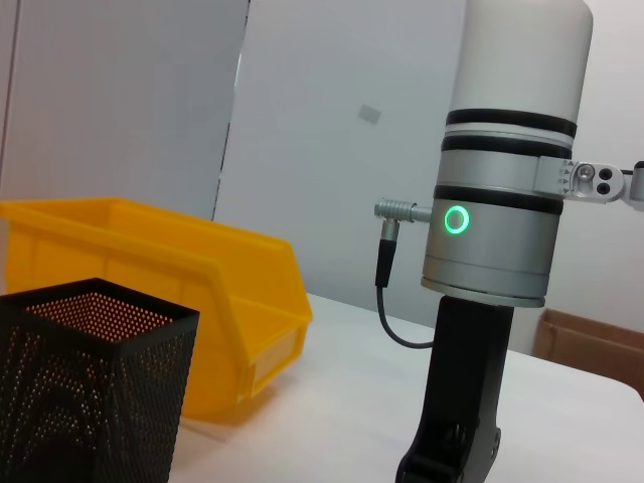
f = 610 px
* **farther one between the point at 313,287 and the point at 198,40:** the point at 313,287
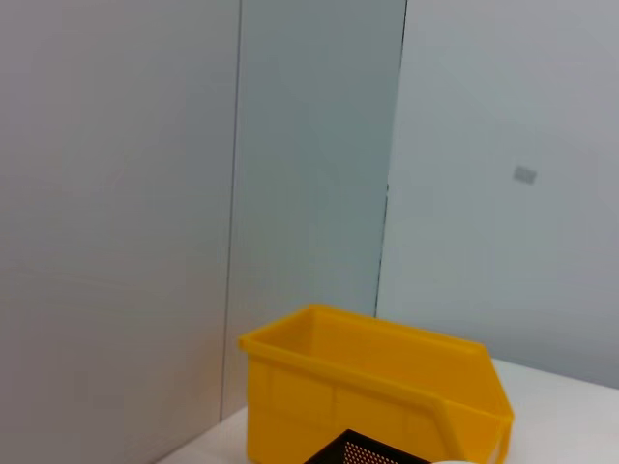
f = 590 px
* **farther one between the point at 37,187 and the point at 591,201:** the point at 591,201
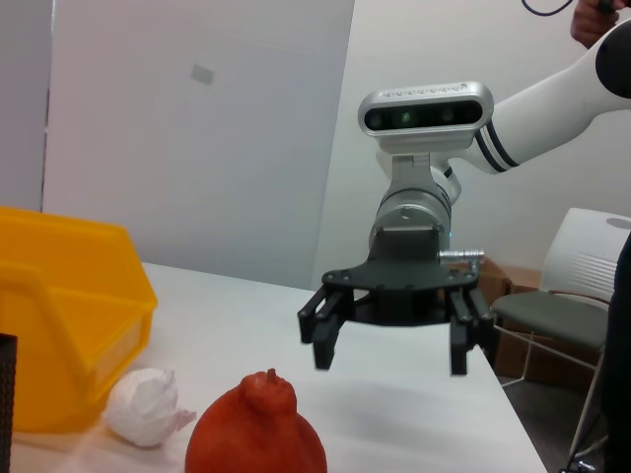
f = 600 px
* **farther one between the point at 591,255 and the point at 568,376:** the point at 568,376
